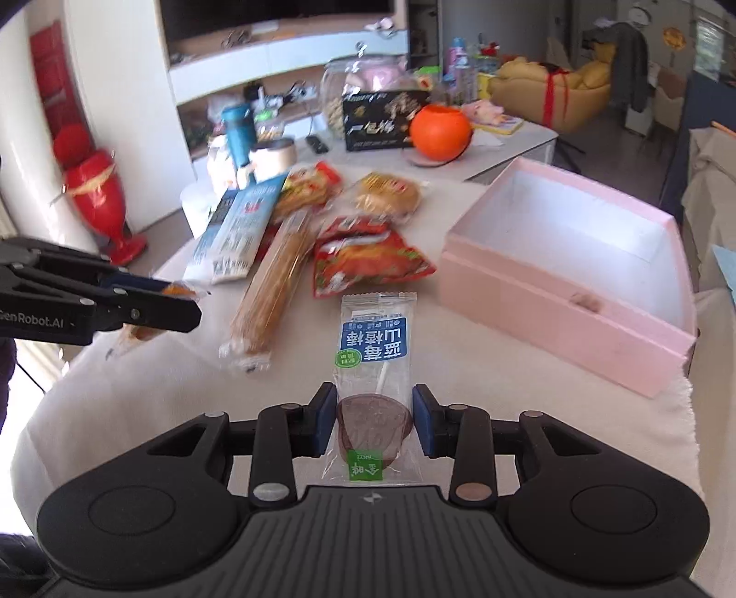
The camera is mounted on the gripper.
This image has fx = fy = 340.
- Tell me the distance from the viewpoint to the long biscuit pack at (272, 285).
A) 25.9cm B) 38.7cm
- A
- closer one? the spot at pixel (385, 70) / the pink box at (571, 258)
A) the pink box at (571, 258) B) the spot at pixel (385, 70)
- A
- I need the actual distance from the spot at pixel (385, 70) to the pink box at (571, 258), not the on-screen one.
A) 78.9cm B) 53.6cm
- A
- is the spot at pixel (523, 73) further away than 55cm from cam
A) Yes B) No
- A
